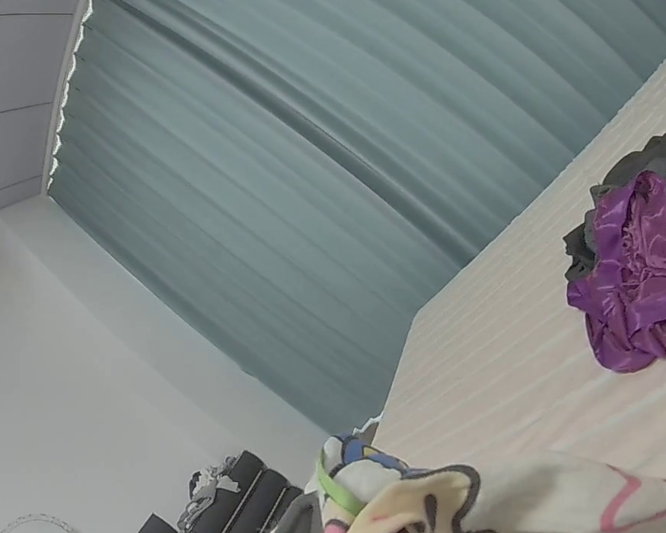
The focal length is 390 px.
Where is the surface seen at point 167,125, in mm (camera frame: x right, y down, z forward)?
(-901, -777, 2001)

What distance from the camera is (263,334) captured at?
2.384 meters

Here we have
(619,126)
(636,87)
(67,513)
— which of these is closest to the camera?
(619,126)

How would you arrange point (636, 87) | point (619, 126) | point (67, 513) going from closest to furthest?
1. point (619, 126)
2. point (636, 87)
3. point (67, 513)

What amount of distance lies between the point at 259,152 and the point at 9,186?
6.314 feet

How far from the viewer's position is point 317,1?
1499 mm

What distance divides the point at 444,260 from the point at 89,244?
238.9 centimetres

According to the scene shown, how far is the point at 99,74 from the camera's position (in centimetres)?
201.5

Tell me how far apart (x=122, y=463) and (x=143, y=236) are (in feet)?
4.694

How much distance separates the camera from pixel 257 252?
7.023ft

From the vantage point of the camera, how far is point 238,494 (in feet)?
6.463

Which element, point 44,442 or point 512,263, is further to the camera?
point 44,442

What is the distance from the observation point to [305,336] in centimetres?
227.6

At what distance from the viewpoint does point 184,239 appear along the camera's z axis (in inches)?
90.09

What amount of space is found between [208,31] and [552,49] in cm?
151.3

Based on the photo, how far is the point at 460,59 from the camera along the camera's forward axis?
1421mm

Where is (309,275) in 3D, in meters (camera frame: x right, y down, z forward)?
(-0.124, 0.046, 2.085)

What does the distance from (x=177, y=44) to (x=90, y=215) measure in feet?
4.649

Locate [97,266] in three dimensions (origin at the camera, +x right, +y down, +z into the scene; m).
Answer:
(-1.619, -0.018, 2.469)

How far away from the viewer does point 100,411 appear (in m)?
2.168

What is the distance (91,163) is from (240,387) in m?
1.783

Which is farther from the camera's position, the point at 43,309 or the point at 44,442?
the point at 43,309

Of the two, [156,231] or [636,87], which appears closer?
[636,87]
